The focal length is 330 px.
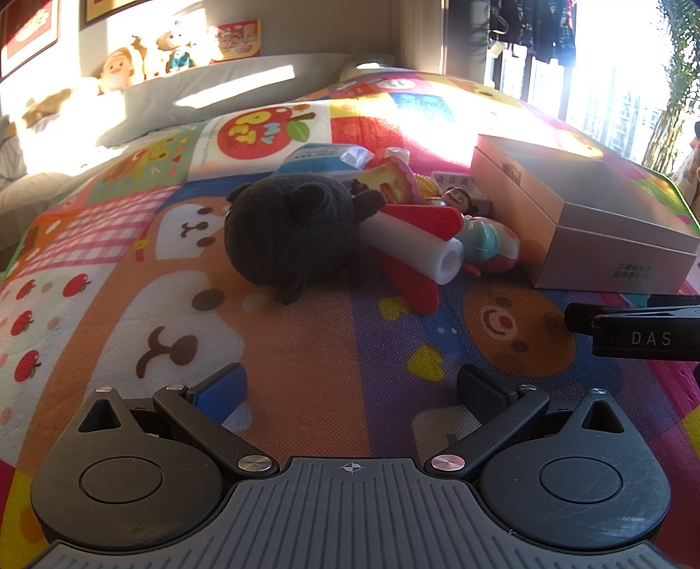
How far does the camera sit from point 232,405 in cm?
11.9

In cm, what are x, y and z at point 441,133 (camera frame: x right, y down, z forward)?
(13.4, -22.9, 43.2)

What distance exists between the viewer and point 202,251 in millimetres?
246

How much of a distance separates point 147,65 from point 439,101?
1571 millimetres

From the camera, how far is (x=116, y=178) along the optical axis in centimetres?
39.7

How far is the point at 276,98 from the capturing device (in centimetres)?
119.5

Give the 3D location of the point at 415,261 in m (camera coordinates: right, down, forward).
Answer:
(0.038, -0.016, 0.188)

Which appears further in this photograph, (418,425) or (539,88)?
(539,88)

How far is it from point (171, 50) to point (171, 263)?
5.362 feet

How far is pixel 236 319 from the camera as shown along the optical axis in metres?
0.188

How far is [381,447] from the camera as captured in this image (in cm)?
12.8

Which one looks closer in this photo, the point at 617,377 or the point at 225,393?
the point at 225,393

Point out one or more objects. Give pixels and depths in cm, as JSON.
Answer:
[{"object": "colourful cartoon-printed play mat", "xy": [306, 350], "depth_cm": 17.1}]

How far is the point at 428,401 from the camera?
14.6 cm

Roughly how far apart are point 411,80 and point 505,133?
0.733 feet

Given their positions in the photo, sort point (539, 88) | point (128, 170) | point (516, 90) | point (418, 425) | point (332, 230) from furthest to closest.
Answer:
1. point (516, 90)
2. point (539, 88)
3. point (128, 170)
4. point (332, 230)
5. point (418, 425)

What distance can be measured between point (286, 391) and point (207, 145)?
0.407 m

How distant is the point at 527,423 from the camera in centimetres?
7.5
